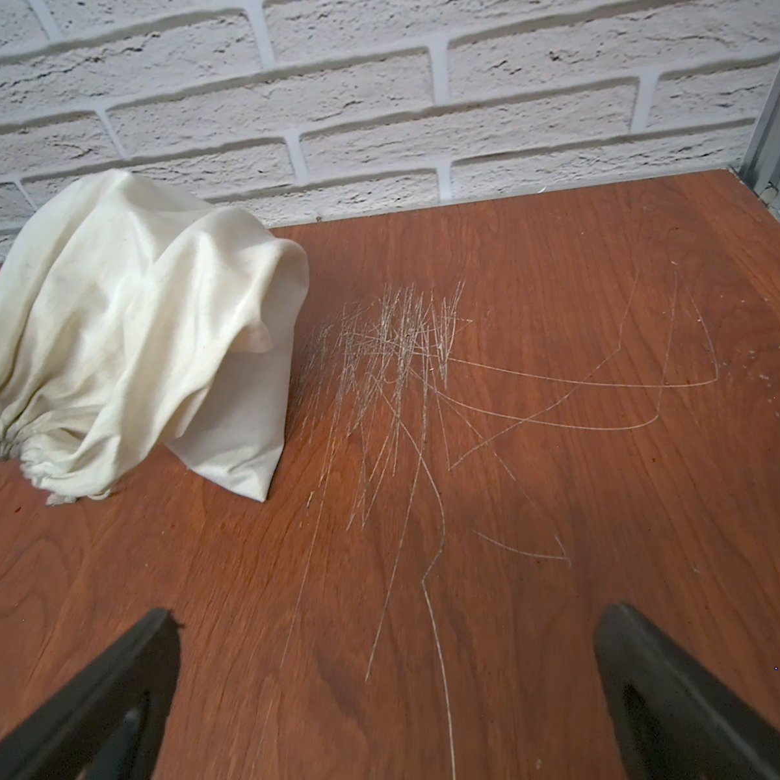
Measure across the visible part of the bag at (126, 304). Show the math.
Physical size ≈ 14.3 cm
Edge pixels: (86, 495), (152, 181)
Size in the image = √((152 - 86)² + (495 - 181)²) = 321 px
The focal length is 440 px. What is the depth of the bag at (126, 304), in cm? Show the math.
Distance from the camera = focal length · physical size / size in the image = 440 · 14.3 / 321 = 19.6 cm
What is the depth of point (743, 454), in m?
0.217
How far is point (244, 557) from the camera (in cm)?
22.9
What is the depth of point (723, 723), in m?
0.066
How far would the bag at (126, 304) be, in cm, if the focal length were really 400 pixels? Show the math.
Distance from the camera = focal length · physical size / size in the image = 400 · 14.3 / 321 = 17.8 cm
